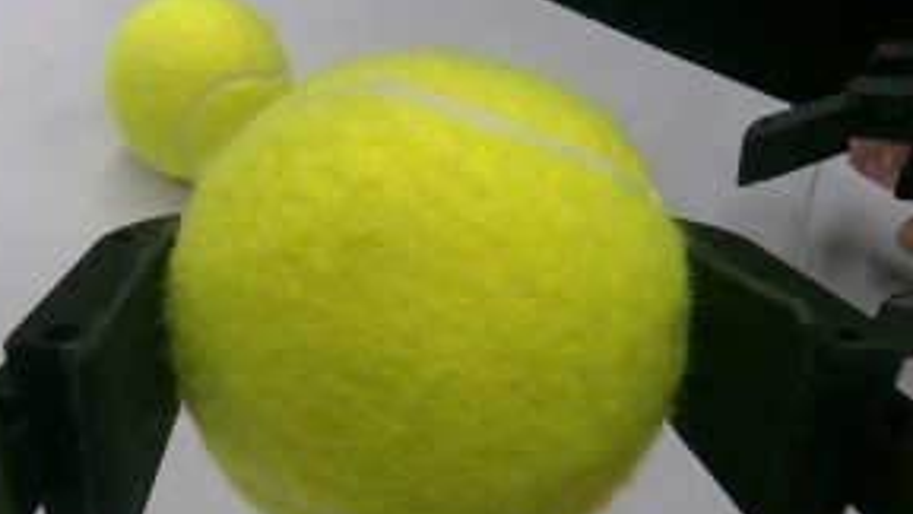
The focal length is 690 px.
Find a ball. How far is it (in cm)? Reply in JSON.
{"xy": [429, 299], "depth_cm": 7.3}
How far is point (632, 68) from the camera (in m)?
0.384
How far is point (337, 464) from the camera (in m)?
0.080
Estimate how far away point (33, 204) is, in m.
0.244
